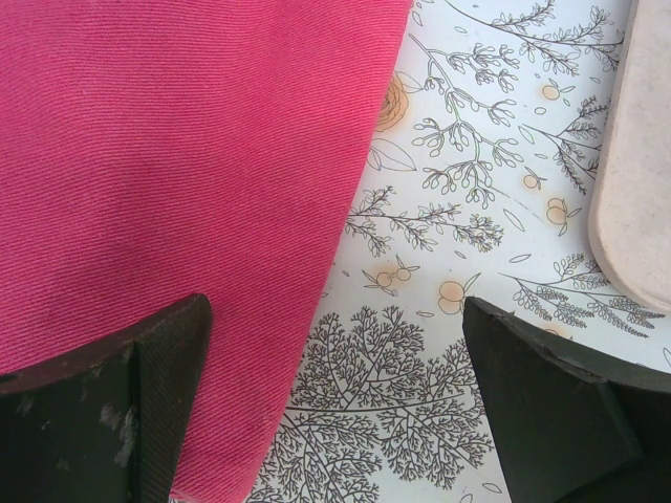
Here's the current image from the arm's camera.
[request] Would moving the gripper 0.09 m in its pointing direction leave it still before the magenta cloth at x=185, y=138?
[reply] nope
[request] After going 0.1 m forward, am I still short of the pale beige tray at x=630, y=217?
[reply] nope
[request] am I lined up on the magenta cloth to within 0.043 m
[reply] nope
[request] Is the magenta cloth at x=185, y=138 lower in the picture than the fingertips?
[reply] nope
